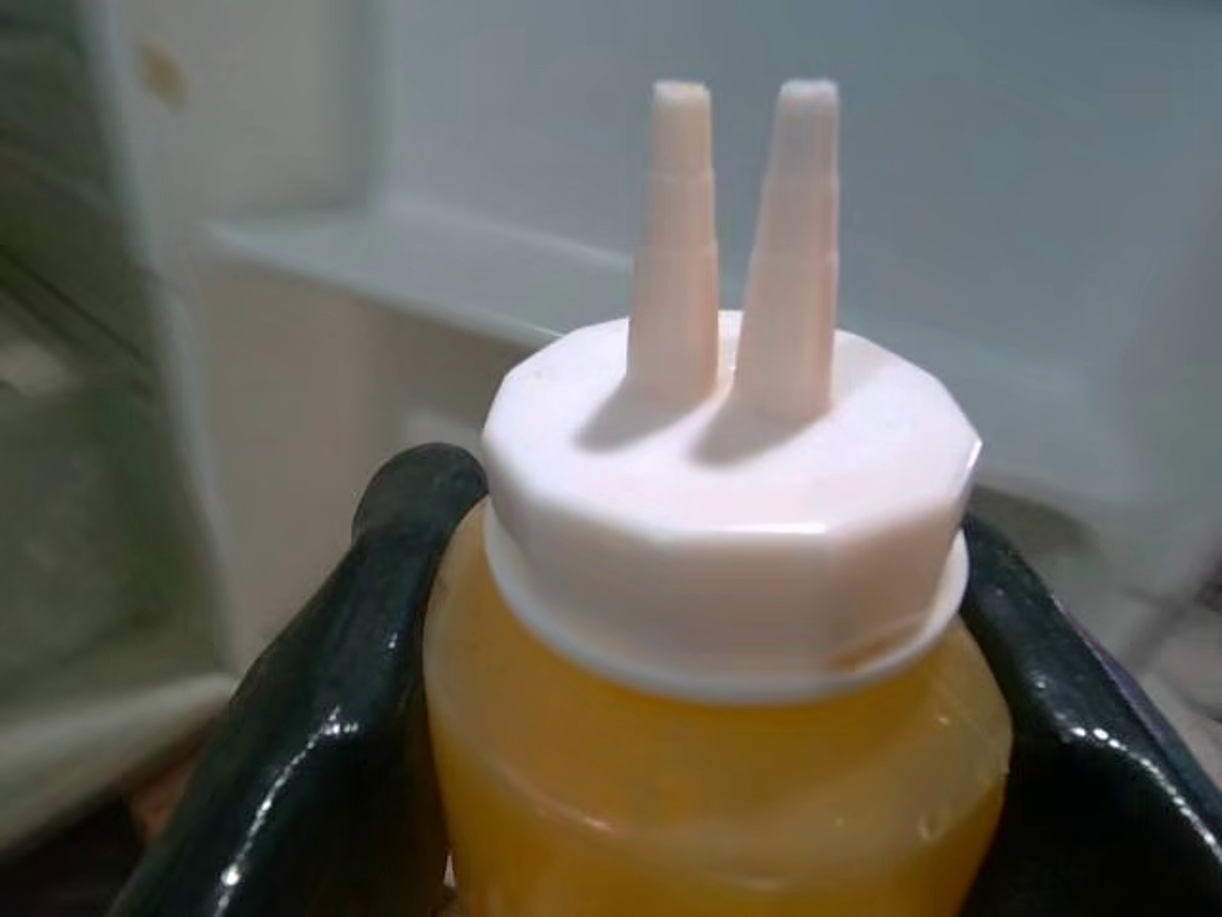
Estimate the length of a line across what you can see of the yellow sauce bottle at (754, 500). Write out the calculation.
Real size ≈ 3.6 cm
Endpoints: (491, 500), (963, 500)
Apparent size = 963 - 491 = 472 px
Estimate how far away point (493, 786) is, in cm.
5.5
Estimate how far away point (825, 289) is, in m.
0.061
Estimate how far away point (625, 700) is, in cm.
5.5
